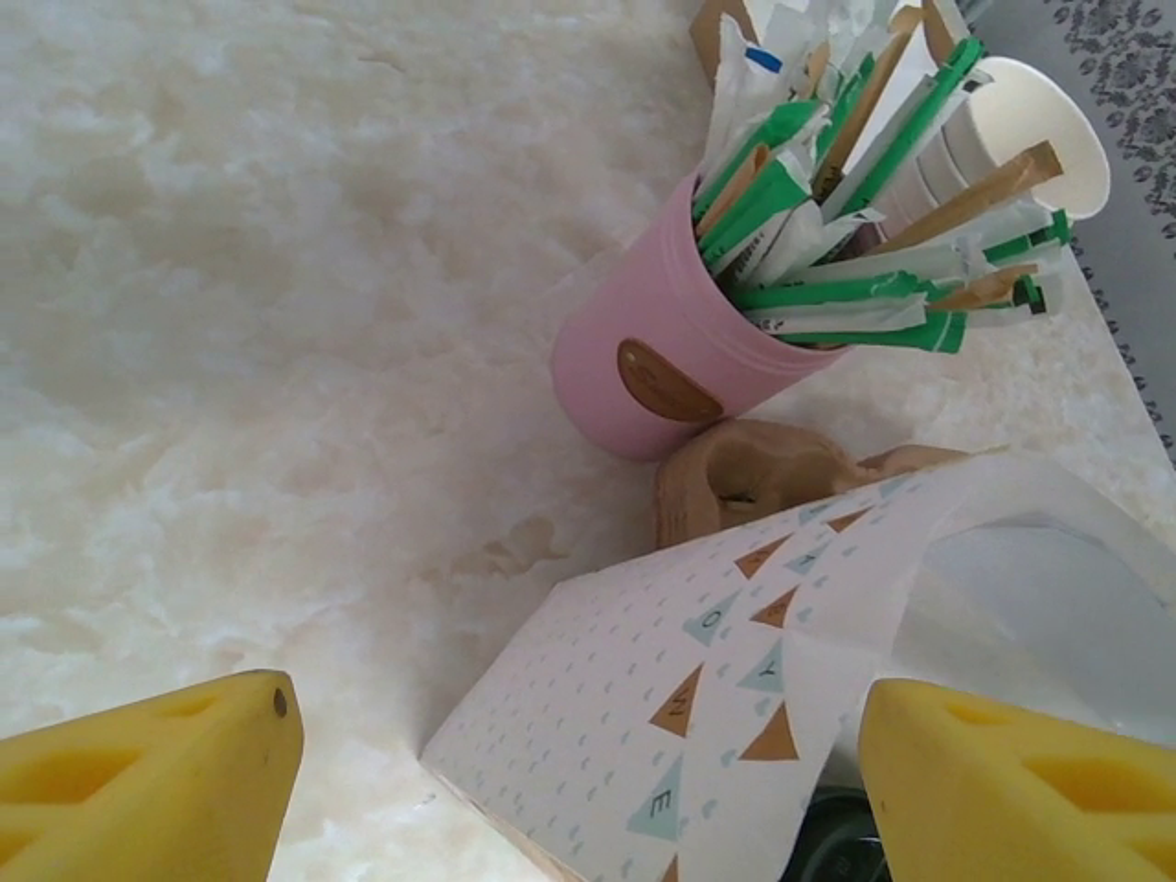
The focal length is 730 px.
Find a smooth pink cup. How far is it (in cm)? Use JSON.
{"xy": [655, 359], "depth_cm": 32.8}
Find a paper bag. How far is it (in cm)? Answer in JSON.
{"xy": [651, 730], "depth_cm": 15.6}
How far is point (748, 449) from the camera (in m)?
0.357
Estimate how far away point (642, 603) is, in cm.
21.9
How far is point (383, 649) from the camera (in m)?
0.341
